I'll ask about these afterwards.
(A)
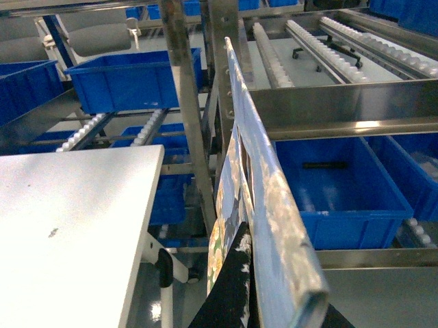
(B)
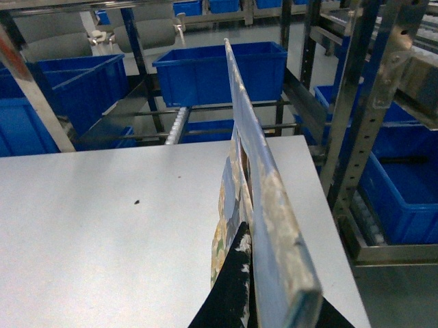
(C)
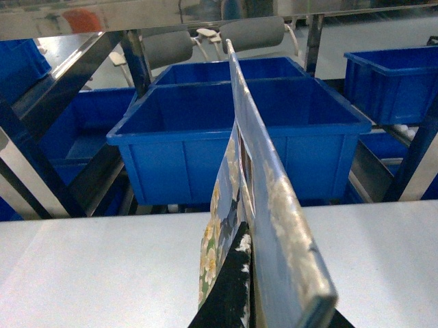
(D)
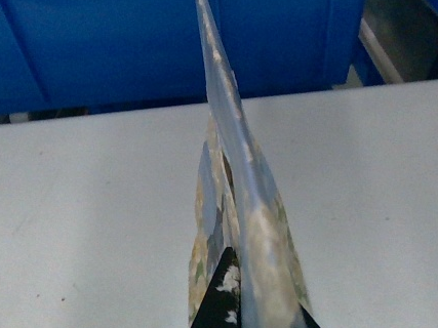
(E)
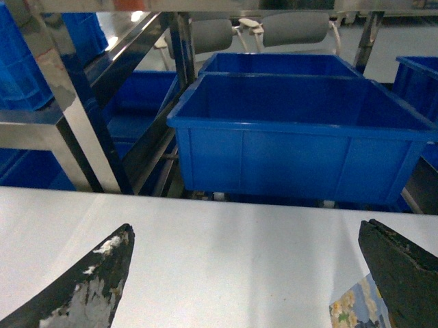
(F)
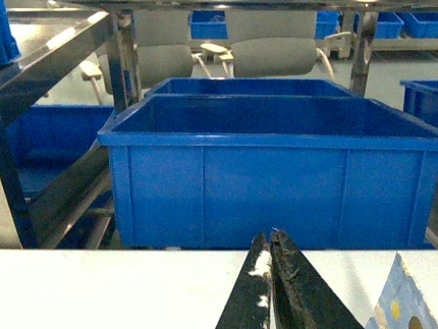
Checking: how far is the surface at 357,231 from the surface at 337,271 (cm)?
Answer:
Approximately 11.8 cm
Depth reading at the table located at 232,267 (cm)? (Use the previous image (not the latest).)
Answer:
Approximately 41.1 cm
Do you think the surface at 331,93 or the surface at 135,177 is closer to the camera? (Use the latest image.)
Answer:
The surface at 135,177
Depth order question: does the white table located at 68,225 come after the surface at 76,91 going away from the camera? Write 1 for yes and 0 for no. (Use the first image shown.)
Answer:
0
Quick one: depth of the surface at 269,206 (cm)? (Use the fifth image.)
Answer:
Approximately 48.9 cm
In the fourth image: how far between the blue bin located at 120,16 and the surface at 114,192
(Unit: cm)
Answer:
Approximately 16.2 cm
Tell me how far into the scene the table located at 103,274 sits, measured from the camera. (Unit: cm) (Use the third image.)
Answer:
Approximately 42.9 cm
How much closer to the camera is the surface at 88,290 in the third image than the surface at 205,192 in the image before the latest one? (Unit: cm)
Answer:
18.0 cm
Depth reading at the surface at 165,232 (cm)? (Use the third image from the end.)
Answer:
Approximately 28.0 cm
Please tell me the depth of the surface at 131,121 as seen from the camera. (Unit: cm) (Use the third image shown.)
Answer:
Approximately 58.2 cm
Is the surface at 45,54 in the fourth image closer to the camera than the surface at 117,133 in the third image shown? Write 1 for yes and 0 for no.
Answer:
1
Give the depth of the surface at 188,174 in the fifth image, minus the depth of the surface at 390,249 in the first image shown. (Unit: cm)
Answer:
-24.7 cm
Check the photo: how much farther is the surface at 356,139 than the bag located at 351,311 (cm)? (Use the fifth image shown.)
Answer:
Approximately 16.2 cm
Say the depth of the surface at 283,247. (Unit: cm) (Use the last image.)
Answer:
Approximately 8.9 cm
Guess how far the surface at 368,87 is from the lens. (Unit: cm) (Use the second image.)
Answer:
Approximately 60.3 cm
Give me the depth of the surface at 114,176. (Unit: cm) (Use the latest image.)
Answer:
Approximately 55.4 cm
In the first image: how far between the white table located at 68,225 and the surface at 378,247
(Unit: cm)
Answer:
Approximately 82.3 cm
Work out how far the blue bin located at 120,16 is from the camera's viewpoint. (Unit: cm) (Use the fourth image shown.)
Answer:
Approximately 36.4 cm
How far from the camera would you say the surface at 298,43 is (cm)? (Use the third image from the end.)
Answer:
Approximately 39.2 cm
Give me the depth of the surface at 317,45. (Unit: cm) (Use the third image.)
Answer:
Approximately 94.6 cm
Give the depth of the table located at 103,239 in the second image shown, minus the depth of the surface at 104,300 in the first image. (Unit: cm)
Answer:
7.9 cm
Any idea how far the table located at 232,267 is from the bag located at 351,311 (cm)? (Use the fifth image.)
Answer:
Approximately 16.4 cm
